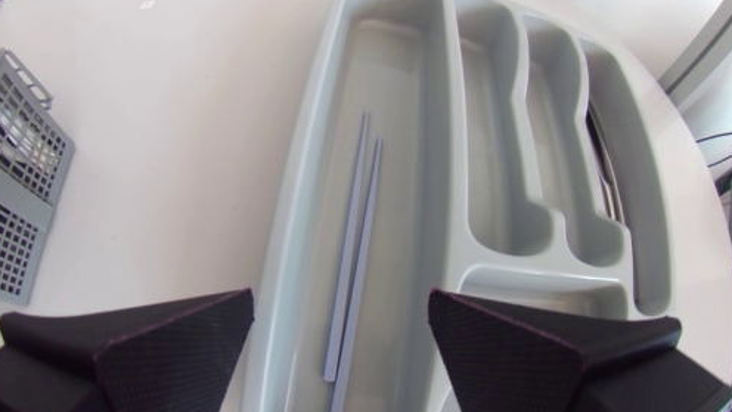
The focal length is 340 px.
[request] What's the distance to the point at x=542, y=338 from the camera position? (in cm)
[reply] 5.4 cm
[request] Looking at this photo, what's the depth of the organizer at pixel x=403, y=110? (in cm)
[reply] 24.4 cm
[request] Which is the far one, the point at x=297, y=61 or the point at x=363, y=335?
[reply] The point at x=297, y=61
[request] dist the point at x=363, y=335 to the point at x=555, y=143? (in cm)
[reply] 21.4 cm
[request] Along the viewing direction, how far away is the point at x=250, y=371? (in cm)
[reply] 12.9 cm
